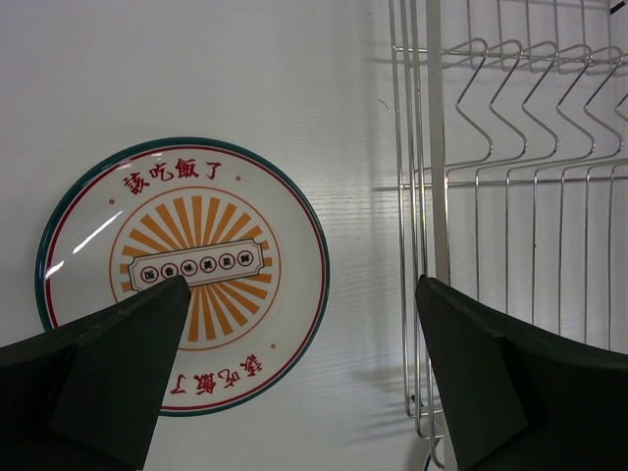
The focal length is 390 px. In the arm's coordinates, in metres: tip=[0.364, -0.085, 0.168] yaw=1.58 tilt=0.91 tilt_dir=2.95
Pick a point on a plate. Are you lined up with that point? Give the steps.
Plate: pixel (197, 208)
Where the gripper would land, going straight down: (257, 262)
Gap right in the image ~ -0.045 m
Gap up in the image ~ 0.041 m
Image right, in the arm's axes = (cos(yaw), sin(yaw)) = (cos(1.58), sin(1.58)) = (-0.009, 1.000)
Image up, in the arm's axes = (-sin(yaw), cos(yaw)) = (-1.000, -0.009)
Move = gap right * image right + gap up * image up = -0.045 * (-0.009, 1.000) + 0.041 * (-1.000, -0.009) = (-0.041, -0.045) m
New position = tip + move = (0.364, -0.085) + (-0.041, -0.045) = (0.323, -0.130) m
Distance to move = sqrt((-0.041)**2 + (-0.045)**2) = 0.061 m
Lined up (within 0.02 m)? 0.061 >= 0.02, so no
